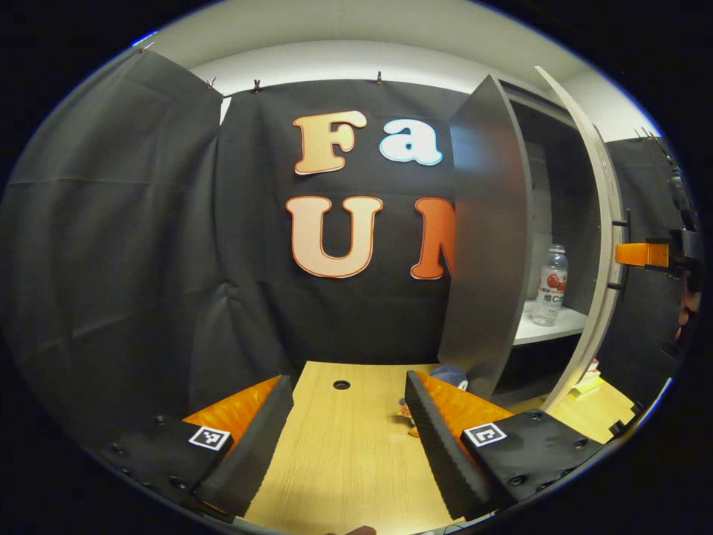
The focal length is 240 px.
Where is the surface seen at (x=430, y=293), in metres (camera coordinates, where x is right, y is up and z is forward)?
(0.284, -0.111, 0.875)

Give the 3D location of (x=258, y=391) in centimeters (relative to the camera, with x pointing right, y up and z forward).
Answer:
(-5.8, -8.5, 11.6)

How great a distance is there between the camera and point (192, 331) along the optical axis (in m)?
0.68

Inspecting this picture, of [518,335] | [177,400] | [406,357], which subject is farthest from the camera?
[406,357]

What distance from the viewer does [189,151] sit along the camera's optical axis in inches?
25.06

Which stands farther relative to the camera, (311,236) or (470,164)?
(311,236)

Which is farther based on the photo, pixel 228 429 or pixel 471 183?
pixel 471 183

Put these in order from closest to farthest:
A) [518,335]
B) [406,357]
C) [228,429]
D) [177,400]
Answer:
[228,429], [518,335], [177,400], [406,357]

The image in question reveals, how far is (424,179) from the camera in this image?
835 mm

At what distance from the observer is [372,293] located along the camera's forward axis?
886 millimetres

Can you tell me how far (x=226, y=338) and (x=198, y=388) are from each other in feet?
0.90

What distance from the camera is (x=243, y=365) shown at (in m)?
0.84

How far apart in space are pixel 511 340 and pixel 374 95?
3.784 feet

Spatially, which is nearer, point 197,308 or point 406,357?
point 197,308

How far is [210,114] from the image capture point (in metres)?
0.69

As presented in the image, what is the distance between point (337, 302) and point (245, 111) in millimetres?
1078

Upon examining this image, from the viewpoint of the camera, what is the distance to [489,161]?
1.451 feet

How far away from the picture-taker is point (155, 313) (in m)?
0.53

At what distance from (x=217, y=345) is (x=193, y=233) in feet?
1.62

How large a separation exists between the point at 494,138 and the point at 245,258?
3.051 ft

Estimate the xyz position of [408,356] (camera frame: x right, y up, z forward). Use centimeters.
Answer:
(22.4, -42.1, 91.7)

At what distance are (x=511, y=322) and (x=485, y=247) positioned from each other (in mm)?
216

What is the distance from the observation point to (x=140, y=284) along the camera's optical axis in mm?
475
